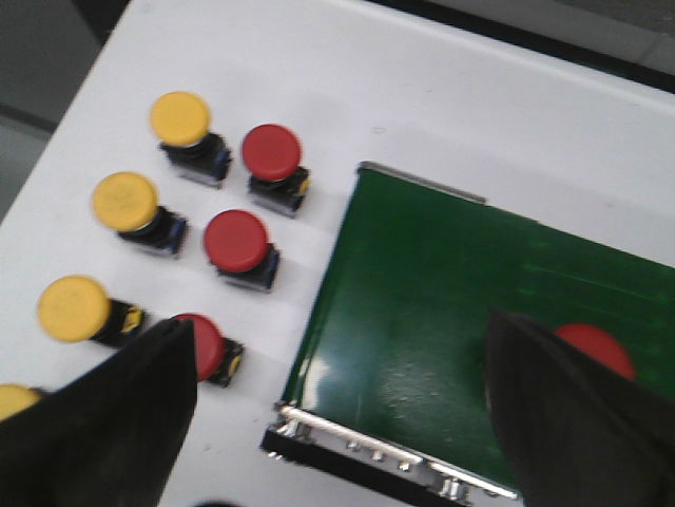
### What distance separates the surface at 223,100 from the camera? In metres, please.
Around 0.412 m.

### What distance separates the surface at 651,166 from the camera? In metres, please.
Around 0.403 m.

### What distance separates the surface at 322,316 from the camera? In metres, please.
Around 0.290 m.

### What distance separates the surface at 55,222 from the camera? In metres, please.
Around 0.376 m.

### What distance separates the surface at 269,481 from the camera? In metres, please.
Around 0.325 m.

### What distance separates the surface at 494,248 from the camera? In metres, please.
Around 0.306 m.

